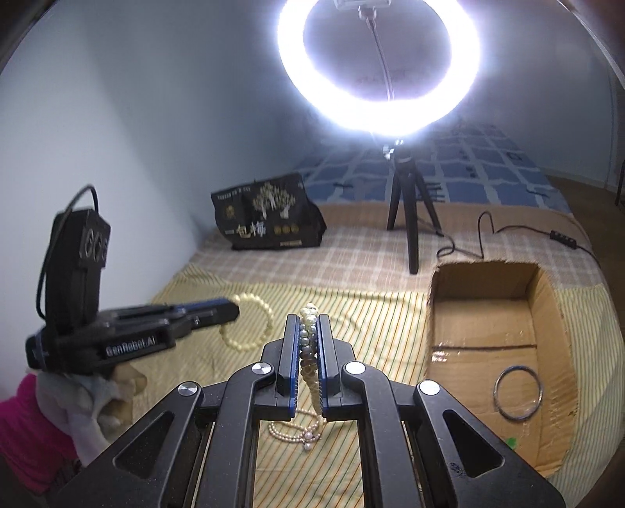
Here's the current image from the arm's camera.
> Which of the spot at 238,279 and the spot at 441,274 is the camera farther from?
Farther: the spot at 238,279
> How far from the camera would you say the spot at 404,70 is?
That's 21.5 cm.
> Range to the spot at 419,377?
Somewhere near 23.3 cm.
